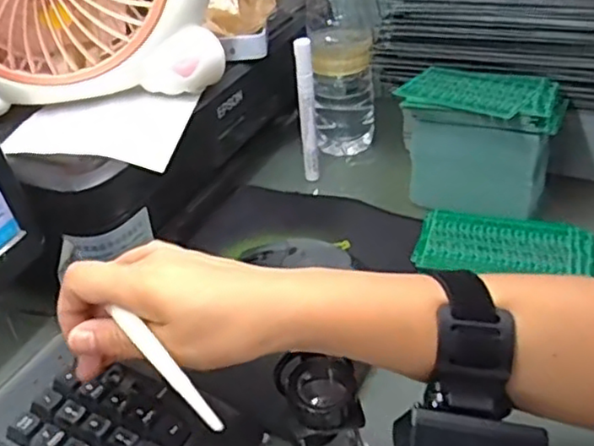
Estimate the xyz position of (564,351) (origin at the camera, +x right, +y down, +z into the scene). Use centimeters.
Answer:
(12.5, 6.0, 31.8)

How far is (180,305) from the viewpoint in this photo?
333 mm

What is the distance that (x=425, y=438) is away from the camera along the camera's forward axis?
0.33 m

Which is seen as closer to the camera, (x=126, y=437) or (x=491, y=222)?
(x=126, y=437)

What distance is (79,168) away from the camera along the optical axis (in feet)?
1.53

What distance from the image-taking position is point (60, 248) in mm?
478

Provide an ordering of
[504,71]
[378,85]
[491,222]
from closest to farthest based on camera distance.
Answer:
1. [491,222]
2. [504,71]
3. [378,85]

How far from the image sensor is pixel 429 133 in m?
0.57

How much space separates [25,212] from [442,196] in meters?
0.35

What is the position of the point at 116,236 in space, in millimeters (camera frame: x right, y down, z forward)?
(-136, 9, 485)

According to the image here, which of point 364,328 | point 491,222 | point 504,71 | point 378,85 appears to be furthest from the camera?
point 378,85

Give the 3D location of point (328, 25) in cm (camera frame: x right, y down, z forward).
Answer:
(3.1, -19.5, 63.5)

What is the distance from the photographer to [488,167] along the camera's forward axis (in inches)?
21.99

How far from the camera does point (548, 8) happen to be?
0.55 meters

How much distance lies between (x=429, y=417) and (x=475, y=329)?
0.163ft

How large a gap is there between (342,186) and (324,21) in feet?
0.64

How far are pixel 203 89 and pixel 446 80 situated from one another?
0.21m

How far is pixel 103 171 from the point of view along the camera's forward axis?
0.47m

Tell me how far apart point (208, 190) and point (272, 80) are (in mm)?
154

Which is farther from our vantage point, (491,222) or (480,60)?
(480,60)

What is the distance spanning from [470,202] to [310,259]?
0.572 ft

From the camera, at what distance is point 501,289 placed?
0.34 m
